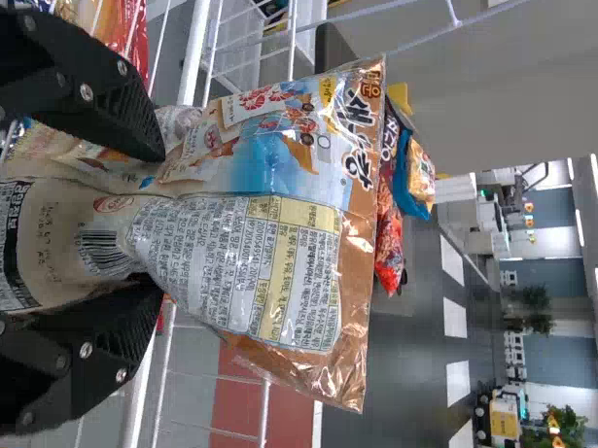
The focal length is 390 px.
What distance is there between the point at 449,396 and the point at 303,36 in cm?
510.5

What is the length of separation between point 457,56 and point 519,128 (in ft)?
1.49

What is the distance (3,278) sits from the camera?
0.15 metres

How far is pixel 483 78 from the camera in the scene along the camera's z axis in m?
1.33

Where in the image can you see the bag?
(266, 212)

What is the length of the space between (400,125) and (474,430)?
6.46 m

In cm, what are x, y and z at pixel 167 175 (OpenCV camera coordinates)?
(-5.5, -2.0, 15.9)

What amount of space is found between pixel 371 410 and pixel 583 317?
615.5cm

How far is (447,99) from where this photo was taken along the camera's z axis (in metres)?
1.44

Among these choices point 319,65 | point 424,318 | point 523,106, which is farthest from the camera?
point 424,318

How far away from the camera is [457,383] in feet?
17.97

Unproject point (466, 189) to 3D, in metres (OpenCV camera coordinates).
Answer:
(0.963, -0.197, 2.197)

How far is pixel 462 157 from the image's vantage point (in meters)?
1.82

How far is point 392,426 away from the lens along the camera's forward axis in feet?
11.17

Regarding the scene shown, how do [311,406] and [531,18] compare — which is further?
[311,406]

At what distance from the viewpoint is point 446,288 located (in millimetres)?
5600

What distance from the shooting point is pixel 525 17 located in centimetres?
121.5
